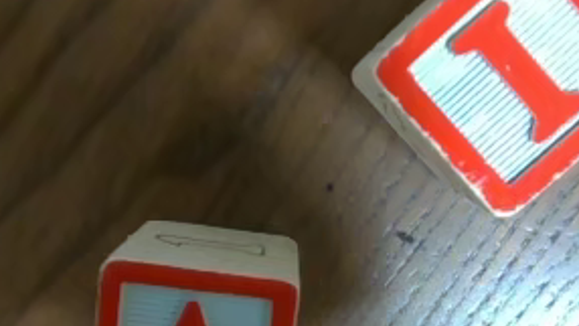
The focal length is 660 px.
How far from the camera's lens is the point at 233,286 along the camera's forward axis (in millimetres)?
95

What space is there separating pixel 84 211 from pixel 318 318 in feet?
0.164

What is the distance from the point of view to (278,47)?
12.2 centimetres

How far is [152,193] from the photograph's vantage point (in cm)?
12.4

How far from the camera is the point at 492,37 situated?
3.63 inches

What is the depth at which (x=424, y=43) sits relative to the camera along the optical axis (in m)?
0.092

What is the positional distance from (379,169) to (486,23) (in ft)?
0.130

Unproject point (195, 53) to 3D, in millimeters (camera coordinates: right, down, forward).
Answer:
(-17, -20, 122)

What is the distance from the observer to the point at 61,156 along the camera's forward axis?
4.86 inches

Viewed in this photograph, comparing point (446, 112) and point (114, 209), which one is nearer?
point (446, 112)

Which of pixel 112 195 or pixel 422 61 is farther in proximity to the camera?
pixel 112 195

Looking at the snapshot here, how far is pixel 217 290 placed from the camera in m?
0.095

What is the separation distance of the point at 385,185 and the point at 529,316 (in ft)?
0.126

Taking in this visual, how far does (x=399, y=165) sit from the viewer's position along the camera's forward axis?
12.4cm

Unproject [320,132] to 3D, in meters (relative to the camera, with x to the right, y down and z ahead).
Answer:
(0.006, -0.005, 0.124)

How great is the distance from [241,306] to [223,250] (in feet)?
0.047

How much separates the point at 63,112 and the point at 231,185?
3.4 centimetres

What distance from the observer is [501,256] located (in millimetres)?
126

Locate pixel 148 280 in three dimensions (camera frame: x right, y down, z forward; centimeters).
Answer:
(-2.1, 1.7, 9.5)

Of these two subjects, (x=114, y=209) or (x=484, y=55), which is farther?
(x=114, y=209)
